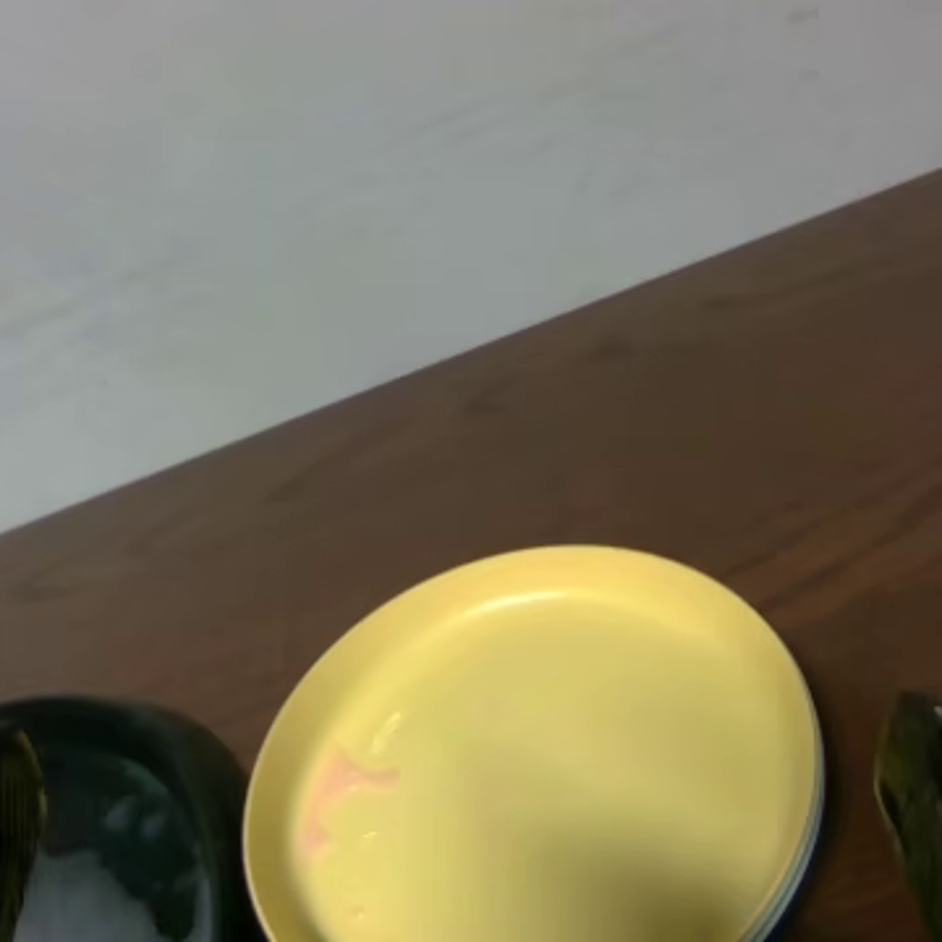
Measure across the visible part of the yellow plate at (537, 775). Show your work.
Real size ≈ 19.1 cm
Opposite edges: (265, 744), (817, 744)
Size in pixels = 817 - 265 = 552 px
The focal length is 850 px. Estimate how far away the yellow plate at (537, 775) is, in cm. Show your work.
Depth = focal length · real size / size in pixels = 850 · 19.1 / 552 = 29.4 cm
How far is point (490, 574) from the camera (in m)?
0.35
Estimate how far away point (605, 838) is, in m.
0.26
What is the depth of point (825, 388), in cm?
43.7
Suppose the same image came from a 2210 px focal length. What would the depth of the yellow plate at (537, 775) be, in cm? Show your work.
Depth = focal length · real size / size in pixels = 2210 · 19.1 / 552 = 76.5 cm
